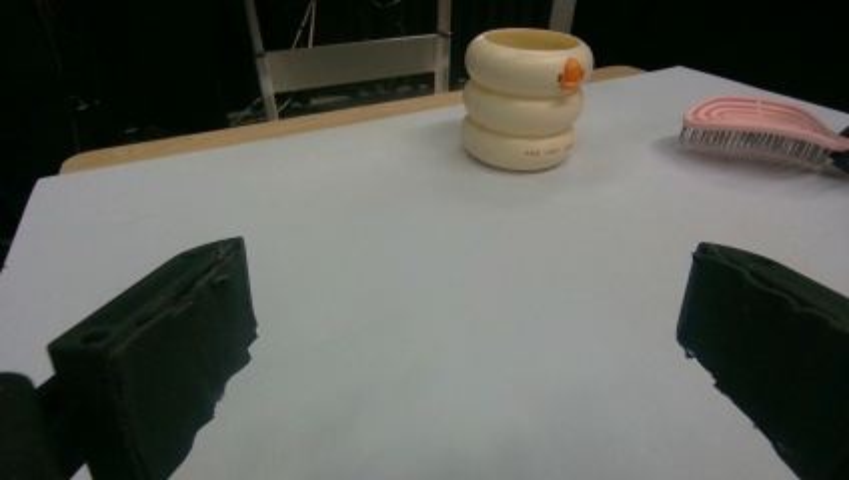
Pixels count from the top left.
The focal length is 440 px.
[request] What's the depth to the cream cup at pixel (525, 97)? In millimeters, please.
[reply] I'd say 335 millimeters.
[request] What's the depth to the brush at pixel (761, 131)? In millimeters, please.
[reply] I'd say 373 millimeters.
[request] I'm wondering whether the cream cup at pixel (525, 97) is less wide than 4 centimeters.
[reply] No
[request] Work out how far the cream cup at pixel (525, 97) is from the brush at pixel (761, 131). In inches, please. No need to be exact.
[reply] 9 inches
